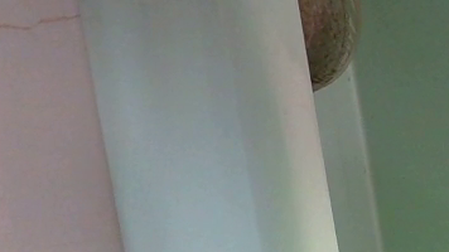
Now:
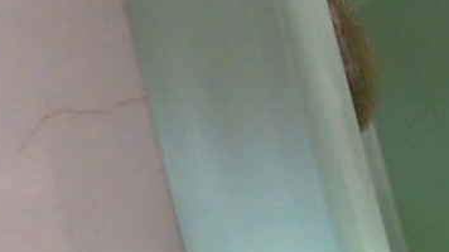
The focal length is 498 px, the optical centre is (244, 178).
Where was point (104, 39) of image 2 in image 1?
out of view
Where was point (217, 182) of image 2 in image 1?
[146, 121]
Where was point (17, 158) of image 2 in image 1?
out of view
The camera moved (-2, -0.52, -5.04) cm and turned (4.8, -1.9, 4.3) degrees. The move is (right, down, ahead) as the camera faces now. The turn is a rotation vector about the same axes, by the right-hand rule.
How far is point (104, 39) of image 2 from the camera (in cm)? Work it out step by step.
Same point in image 1: out of view, so can't triangulate
Estimated depth ≈ 31.8 cm
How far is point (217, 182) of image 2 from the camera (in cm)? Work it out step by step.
Same point in image 1: (146, 121)
Lens distortion: small
Corrected for the turn = (146, 121) rotated by (-4.8, 1.9, -4.3) degrees = (161, 170)
Disparity in x = 161 − 217 = -56 px
Pixels from centre = 161 − 244 = -83 px
Depth = (focal length × move right − pixels from centre × move ahead) / disparity = (498 × (-2) − (-83) × (-5.04)) / (-56) = (-996 − 418.32) / (-56) = -1414.32 / (-56) = 25.3 cm
